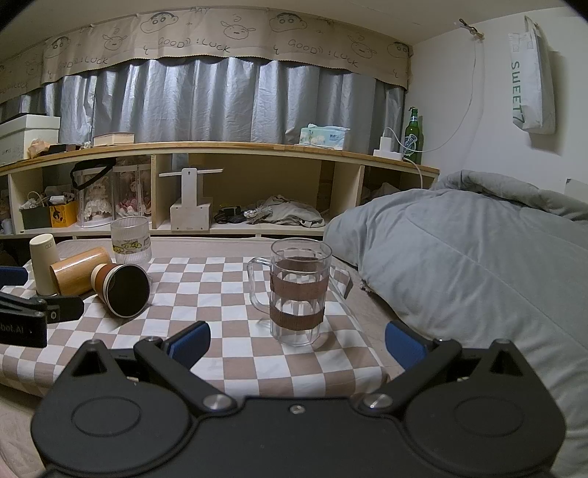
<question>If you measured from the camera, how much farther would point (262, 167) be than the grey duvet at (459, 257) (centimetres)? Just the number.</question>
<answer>61.1</answer>
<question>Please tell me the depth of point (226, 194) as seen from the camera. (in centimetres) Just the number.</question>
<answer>105.6</answer>
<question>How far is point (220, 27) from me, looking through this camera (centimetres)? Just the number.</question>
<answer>80.6</answer>
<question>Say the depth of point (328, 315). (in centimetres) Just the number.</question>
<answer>42.2</answer>
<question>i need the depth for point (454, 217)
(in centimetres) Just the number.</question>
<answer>54.5</answer>
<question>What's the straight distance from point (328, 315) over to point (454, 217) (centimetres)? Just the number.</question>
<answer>37.5</answer>
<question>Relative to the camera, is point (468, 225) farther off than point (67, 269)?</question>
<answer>yes</answer>
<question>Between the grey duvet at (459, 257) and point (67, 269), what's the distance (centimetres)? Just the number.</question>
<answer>70.1</answer>
